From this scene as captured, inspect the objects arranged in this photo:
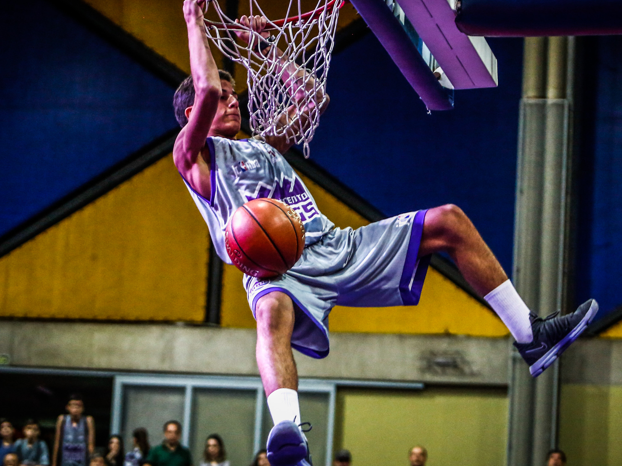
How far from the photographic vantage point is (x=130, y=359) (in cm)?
1550

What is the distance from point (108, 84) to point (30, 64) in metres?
1.19

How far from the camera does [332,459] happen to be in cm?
1473

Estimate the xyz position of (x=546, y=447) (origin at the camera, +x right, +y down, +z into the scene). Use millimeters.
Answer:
(2823, 2574, 13862)

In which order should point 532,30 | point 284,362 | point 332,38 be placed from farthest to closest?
point 332,38, point 284,362, point 532,30

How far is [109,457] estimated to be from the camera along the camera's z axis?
41.6 ft

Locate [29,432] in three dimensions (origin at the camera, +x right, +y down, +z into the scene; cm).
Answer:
(-320, 227, 1336)

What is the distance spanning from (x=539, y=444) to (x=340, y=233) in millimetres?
8448

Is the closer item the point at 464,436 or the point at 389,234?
the point at 389,234

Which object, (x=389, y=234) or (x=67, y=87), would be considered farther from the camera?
(x=67, y=87)

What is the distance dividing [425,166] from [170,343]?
4117 mm

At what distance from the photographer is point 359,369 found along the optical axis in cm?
1489

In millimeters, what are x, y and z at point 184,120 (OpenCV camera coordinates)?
(-703, -629, 6527)

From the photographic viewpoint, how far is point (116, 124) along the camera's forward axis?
16027mm

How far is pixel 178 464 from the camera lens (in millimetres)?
12794

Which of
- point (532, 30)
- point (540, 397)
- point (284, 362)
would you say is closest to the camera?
point (532, 30)

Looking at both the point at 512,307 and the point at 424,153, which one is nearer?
the point at 512,307

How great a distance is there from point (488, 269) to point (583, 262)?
8.87 meters

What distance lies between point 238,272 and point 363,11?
34.5ft

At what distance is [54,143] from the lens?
16.2 metres

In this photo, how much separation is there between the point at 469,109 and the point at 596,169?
1.83 metres

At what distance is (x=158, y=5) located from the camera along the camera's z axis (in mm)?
16040

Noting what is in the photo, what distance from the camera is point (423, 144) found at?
1520cm
